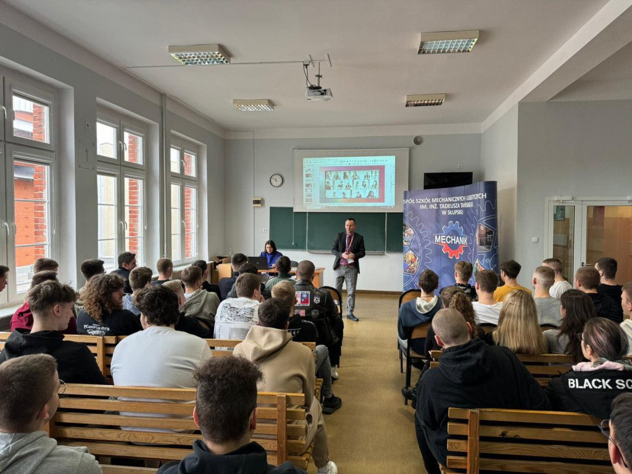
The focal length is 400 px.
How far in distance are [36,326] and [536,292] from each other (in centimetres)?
338

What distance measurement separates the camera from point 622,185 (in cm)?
591

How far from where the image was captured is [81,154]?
15.7 feet

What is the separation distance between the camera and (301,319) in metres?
3.22

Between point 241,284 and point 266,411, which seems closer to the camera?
point 266,411

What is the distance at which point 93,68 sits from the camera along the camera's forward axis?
4914mm

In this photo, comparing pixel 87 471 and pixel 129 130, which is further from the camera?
pixel 129 130

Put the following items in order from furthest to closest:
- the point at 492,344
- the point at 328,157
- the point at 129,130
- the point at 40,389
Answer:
1. the point at 328,157
2. the point at 129,130
3. the point at 492,344
4. the point at 40,389

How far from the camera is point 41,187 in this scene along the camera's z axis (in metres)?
4.48

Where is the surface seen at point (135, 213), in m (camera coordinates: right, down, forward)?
(-2.81, -0.37, 6.26)

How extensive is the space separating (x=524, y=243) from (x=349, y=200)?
3.57 meters

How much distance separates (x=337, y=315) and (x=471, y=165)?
19.1 feet

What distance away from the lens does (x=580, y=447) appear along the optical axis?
5.42ft

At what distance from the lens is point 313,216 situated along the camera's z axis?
8.81m

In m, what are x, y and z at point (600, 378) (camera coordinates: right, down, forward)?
(1.15, 0.57, 1.63)

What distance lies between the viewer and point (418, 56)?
4809 mm

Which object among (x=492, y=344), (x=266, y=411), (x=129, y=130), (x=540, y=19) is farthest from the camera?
(x=129, y=130)

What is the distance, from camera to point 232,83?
19.3 feet

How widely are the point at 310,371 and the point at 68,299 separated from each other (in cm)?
126

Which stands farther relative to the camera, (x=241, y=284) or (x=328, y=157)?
(x=328, y=157)

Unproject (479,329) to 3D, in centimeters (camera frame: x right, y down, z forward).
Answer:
(111, 63, 272)

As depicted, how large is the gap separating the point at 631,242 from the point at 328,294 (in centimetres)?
505

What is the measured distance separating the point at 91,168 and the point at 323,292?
11.1ft
